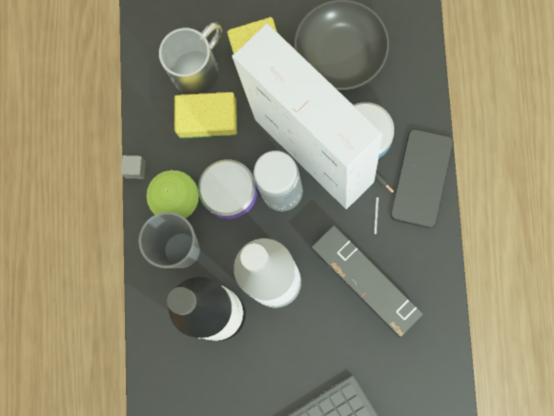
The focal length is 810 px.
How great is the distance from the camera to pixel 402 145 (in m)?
1.225

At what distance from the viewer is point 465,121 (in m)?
2.083

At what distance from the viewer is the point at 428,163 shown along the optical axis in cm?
120.9

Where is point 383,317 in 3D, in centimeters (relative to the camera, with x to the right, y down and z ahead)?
(15.2, 15.5, 114.2)

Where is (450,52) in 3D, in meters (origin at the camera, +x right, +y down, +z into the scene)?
(0.458, -0.411, 2.121)

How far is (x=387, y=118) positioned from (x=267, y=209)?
0.740ft

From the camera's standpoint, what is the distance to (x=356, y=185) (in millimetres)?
1109

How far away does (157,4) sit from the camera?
1.299 meters

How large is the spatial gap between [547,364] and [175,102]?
1223mm

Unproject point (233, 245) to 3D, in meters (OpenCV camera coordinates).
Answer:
(-0.066, 0.057, 1.218)

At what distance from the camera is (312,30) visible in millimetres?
1255

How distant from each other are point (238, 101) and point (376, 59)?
22.1cm

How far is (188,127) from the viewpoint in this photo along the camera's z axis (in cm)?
121.9

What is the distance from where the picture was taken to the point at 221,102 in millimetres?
1222

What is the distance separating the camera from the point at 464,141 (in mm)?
2074
